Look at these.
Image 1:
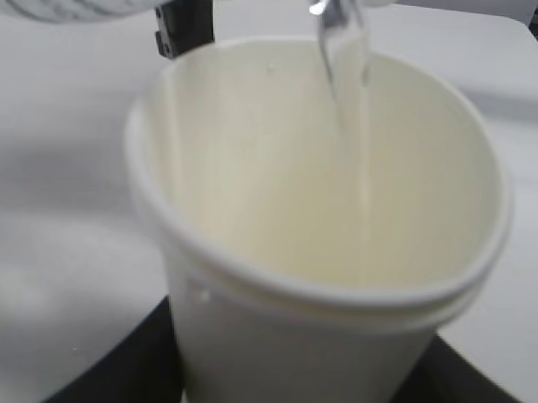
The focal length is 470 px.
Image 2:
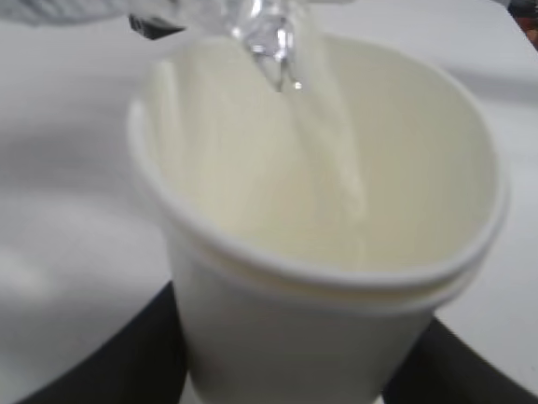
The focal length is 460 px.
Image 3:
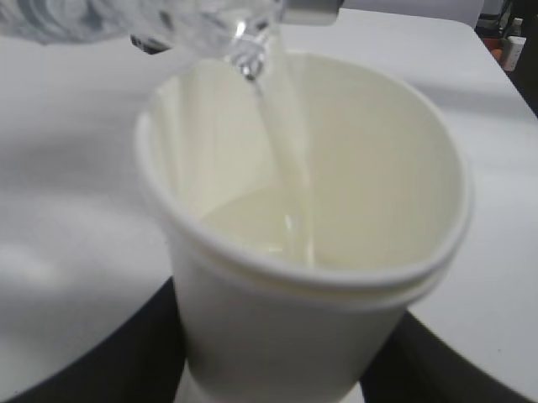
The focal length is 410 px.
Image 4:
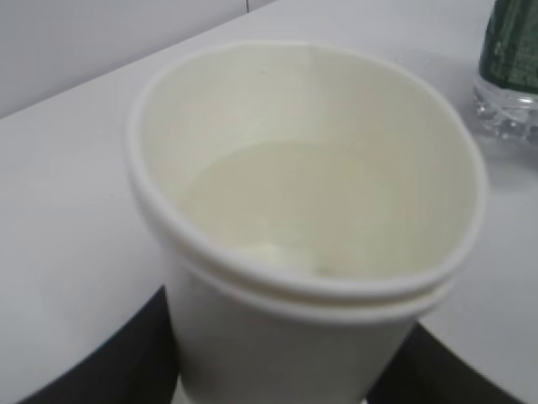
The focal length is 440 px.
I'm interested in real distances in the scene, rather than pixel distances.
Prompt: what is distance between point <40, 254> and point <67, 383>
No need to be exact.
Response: 5 inches.

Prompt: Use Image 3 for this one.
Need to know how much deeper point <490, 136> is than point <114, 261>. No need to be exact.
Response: 5 inches.

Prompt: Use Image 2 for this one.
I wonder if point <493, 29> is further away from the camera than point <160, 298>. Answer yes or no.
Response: Yes.

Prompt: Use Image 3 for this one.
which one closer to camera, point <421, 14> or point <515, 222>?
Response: Point <515, 222>.

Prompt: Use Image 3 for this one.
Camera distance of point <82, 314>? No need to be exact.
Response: 6 inches.

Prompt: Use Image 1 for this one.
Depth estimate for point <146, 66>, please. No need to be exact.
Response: 14 inches.

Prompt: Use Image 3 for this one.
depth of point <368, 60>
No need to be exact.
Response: 16 inches.

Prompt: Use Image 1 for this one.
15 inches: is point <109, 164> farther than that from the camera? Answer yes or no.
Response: No.

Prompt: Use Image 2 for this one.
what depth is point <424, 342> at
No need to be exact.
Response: 4 inches.

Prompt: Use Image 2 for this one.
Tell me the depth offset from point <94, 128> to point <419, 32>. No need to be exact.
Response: 6 inches.

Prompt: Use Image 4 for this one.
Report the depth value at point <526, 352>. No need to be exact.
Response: 6 inches.

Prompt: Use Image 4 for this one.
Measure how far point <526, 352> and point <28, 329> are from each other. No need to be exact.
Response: 7 inches.

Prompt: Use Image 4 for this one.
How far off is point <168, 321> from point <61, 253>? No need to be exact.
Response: 5 inches.

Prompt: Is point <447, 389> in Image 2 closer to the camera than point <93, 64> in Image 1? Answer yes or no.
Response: Yes.

